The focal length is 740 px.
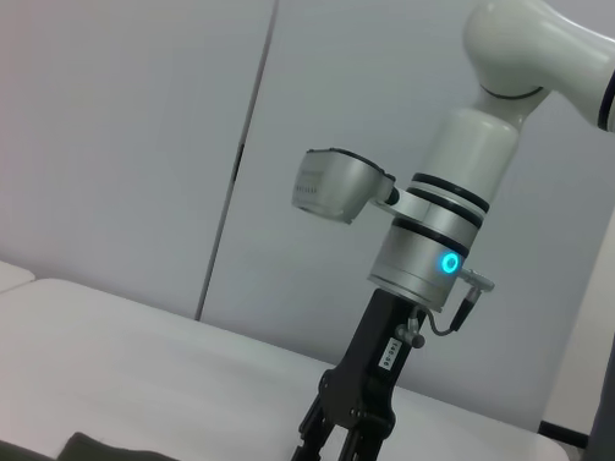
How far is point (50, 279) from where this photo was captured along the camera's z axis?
2.713ft

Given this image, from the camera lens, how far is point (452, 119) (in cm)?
49.2

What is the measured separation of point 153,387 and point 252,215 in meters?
0.24

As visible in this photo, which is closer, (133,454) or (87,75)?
(133,454)

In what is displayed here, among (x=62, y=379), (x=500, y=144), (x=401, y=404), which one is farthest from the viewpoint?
(x=401, y=404)

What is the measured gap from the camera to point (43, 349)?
2.123 ft

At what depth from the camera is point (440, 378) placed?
2.645 ft

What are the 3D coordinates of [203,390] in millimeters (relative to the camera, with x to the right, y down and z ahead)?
(-91, 140, 653)

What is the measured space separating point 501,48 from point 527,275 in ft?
1.23

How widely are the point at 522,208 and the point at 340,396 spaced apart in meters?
0.37

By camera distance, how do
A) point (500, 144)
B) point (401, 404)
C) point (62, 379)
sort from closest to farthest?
point (500, 144) → point (62, 379) → point (401, 404)

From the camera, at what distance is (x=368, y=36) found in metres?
0.77

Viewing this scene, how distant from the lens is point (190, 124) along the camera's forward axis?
2.637ft

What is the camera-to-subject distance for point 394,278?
1.531ft

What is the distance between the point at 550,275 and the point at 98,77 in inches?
20.68

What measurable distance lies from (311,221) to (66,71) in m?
0.32

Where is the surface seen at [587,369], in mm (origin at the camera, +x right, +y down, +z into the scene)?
(663, 331, 1802)

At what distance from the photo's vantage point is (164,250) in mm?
827

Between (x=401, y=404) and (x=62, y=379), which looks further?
(x=401, y=404)

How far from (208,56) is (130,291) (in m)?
0.28

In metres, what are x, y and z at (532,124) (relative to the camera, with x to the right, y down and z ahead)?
(0.227, -0.108, 0.760)

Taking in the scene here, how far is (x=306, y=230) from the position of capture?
80.4 centimetres

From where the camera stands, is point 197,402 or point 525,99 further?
point 197,402
